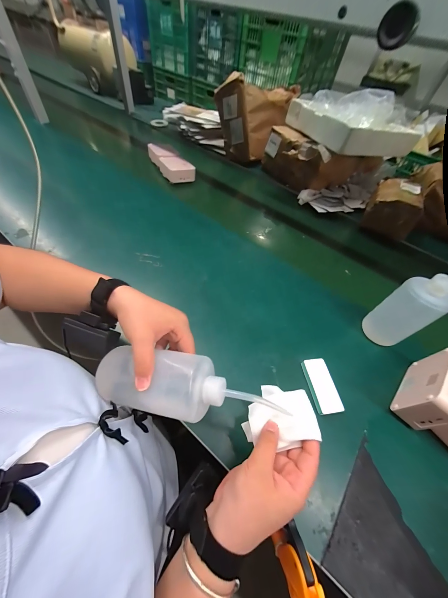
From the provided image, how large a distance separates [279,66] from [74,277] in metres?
1.698

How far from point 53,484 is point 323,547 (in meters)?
0.323

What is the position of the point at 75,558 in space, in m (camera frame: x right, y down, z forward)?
(-0.109, 0.189, 0.160)

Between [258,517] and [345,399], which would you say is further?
[345,399]

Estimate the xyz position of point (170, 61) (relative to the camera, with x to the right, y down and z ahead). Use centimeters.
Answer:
(-39.9, -178.3, 163.7)

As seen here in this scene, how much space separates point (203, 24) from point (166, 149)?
1.131m

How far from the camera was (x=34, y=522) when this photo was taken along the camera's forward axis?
0.155 meters

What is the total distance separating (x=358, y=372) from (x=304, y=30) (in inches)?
64.03

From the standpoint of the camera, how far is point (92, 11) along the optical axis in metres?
1.079

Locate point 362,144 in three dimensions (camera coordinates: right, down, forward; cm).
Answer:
(44.1, -49.3, 69.6)

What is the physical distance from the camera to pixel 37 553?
5.80 inches

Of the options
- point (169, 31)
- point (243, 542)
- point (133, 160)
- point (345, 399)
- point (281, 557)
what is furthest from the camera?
point (169, 31)

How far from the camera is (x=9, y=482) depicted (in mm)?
156

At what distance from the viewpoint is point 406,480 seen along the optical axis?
320 millimetres

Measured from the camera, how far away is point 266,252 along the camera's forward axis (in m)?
0.623

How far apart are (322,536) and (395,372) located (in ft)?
0.997

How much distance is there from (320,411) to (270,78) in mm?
1800

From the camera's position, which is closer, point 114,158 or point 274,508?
point 274,508

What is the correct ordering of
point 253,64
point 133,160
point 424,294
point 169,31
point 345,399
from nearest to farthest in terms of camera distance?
point 424,294 < point 345,399 < point 133,160 < point 253,64 < point 169,31

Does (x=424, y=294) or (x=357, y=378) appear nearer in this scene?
(x=424, y=294)

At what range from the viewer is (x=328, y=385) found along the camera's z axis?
38.7 cm

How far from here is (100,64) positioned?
124.5 centimetres

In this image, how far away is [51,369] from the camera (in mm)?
254
